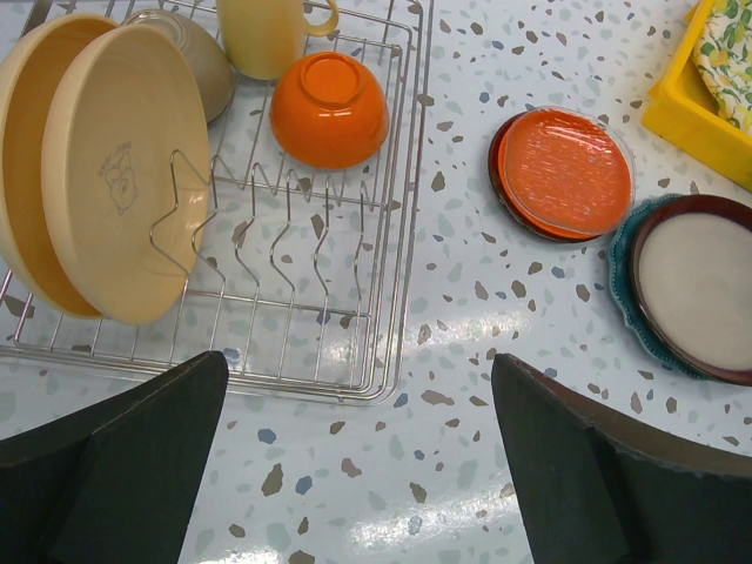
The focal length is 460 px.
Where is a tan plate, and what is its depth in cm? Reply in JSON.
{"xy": [126, 105], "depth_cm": 30.2}
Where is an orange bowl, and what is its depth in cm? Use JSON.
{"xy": [330, 114], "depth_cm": 39.8}
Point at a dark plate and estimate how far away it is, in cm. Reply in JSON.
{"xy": [732, 210], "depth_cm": 48.7}
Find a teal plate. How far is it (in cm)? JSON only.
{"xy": [619, 249], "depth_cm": 46.7}
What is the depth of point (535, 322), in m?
0.456
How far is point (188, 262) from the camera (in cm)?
39.1
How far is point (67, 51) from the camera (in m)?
0.259
